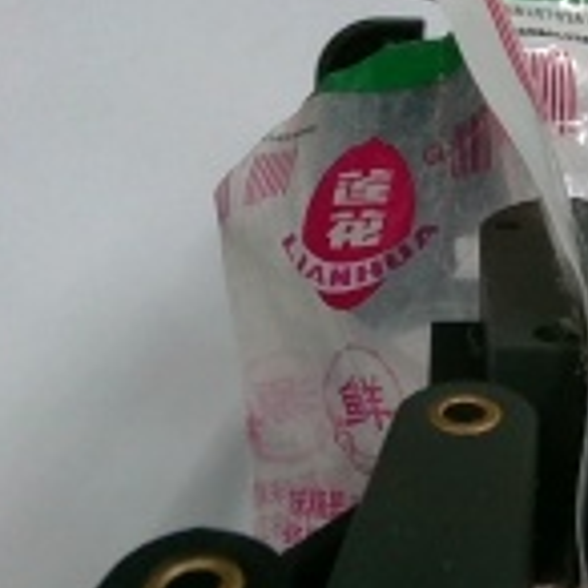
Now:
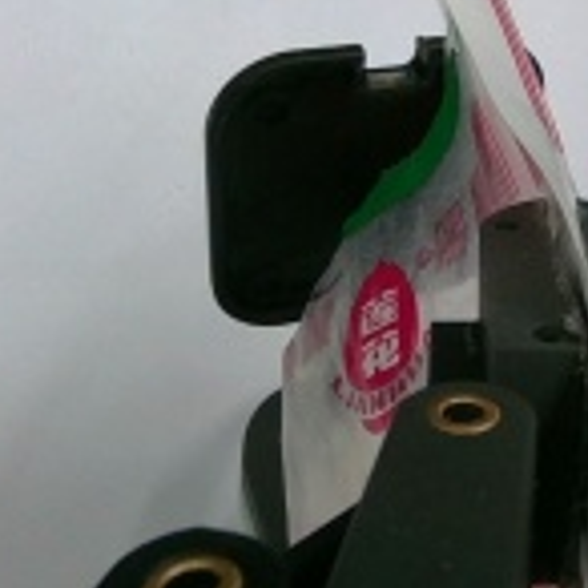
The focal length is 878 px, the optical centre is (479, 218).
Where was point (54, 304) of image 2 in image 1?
[190, 278]
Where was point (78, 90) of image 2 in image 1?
[223, 133]
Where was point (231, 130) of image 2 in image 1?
[335, 73]
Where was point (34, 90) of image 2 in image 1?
[191, 131]
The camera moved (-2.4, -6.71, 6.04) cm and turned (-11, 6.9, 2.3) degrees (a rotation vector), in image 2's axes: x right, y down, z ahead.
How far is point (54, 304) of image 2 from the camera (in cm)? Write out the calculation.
In image 1: (190, 278)
Lens distortion: small
Without the rotation = (190, 278) rotated by (11, -6.9, -2.3) degrees = (65, 122)
Parallax in y = 122 - 304 = -182 px
Pixels from centre = 122 - 218 = -96 px
Depth = (focal length * move down - pixels from centre * move ahead) / parallax = (878 * (-6.71) - (-96) * 6.04) / (-182) = (-5891.38 - (-579.84)) / (-182) = -5311.54 / (-182) = 29.2 cm
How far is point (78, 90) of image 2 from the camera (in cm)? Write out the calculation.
In image 1: (223, 133)
Lens distortion: small
Without the rotation = (223, 133) rotated by (11, -6.9, -2.3) degrees = (84, -37)
Parallax in y = -37 - 90 = -127 px
Pixels from centre = -37 - 218 = -255 px
Depth = (focal length * move down - pixels from centre * move ahead) / parallax = (878 * (-6.71) - (-255) * 6.04) / (-127) = (-5891.38 - (-1540.2)) / (-127) = -4351.18 / (-127) = 34.3 cm
